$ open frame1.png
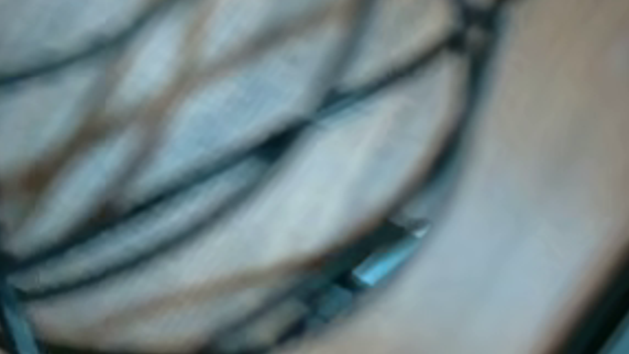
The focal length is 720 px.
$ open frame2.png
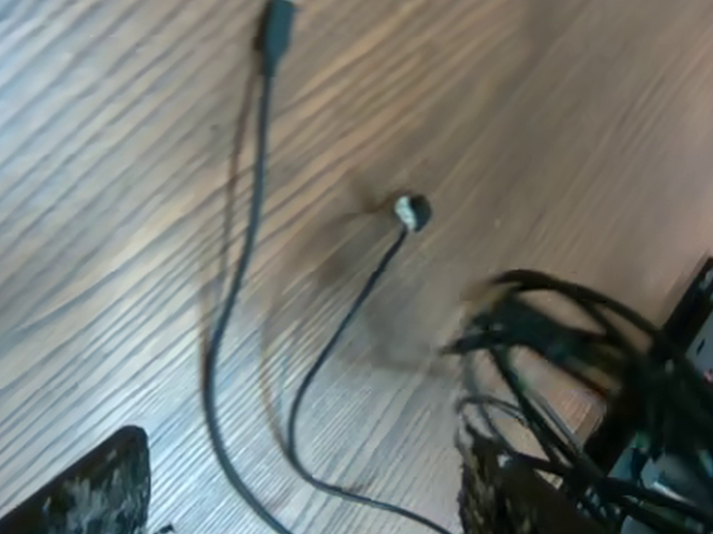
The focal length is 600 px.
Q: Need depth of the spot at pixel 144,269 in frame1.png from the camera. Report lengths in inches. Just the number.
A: 6.6
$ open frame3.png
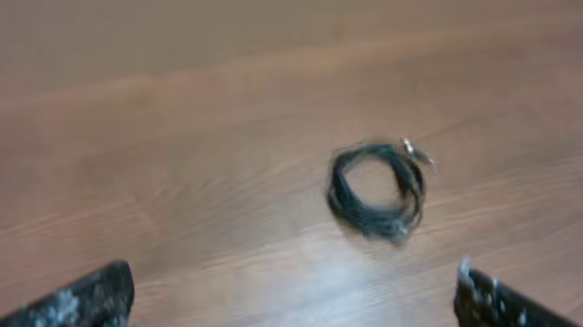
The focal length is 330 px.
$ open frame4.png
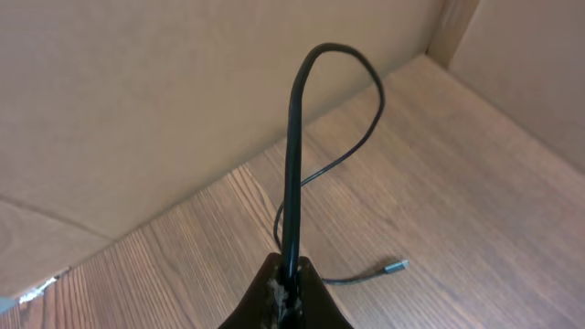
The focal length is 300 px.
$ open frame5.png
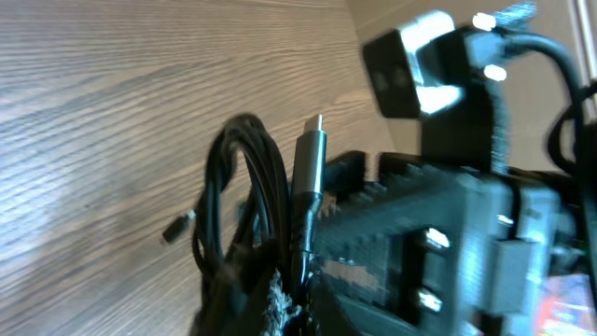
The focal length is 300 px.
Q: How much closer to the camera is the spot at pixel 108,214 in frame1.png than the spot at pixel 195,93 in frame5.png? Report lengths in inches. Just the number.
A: 9.1
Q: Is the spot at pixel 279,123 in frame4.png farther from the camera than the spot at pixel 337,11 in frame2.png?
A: yes
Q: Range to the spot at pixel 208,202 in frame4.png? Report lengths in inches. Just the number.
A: 18.2
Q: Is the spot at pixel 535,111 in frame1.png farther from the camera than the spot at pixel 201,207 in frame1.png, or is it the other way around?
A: spot at pixel 535,111 in frame1.png
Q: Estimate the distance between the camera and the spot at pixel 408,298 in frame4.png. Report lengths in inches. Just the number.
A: 14.5
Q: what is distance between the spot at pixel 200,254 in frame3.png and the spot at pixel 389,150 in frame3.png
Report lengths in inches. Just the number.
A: 11.7
